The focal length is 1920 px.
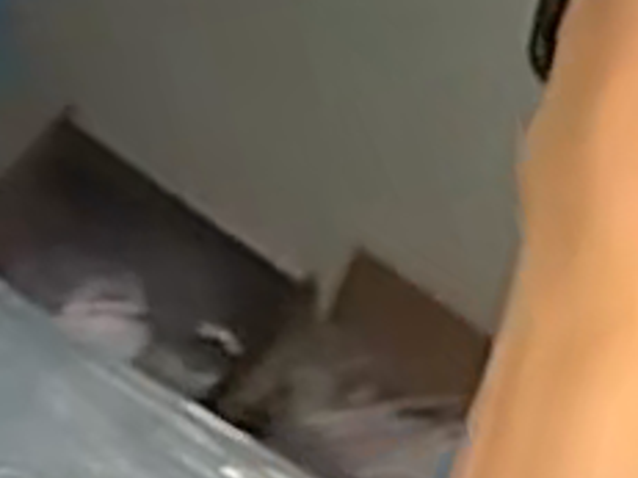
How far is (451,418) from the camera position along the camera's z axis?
1.237 meters

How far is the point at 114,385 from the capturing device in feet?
2.015

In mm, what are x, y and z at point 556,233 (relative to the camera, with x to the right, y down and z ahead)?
(38, -1, 313)

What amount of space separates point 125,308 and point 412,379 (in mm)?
194

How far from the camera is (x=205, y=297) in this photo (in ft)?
4.172

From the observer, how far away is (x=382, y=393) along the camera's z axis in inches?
48.88

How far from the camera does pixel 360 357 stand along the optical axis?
1246mm

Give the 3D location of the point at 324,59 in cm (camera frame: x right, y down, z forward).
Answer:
(0.6, -19.5, 210.5)

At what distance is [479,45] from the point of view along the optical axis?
2.161m

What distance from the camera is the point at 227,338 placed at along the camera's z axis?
4.185ft

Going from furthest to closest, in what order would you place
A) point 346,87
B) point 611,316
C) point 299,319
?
1. point 346,87
2. point 299,319
3. point 611,316

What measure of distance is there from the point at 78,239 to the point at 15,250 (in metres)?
0.044

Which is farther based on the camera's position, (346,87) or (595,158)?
(346,87)

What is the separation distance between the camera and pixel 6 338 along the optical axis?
1.959 ft

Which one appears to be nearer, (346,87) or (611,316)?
(611,316)

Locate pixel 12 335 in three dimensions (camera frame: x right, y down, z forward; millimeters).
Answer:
(-96, 30, 601)

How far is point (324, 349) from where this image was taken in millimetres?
1243

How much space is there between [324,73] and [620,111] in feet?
5.906

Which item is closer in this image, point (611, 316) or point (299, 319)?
point (611, 316)

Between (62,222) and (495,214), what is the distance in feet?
3.375

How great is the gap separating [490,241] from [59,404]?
1614 mm

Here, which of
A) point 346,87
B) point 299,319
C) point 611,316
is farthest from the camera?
point 346,87

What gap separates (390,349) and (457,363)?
0.047 m
